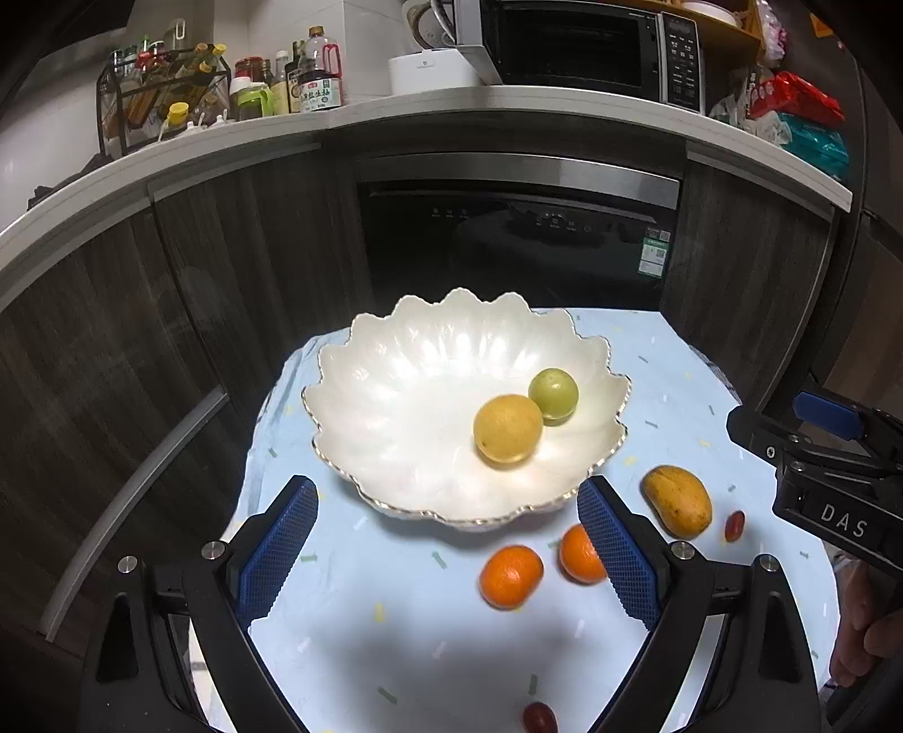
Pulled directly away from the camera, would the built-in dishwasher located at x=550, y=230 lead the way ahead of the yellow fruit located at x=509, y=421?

yes

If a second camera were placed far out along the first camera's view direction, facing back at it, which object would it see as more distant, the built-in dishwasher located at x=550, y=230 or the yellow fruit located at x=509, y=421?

the yellow fruit

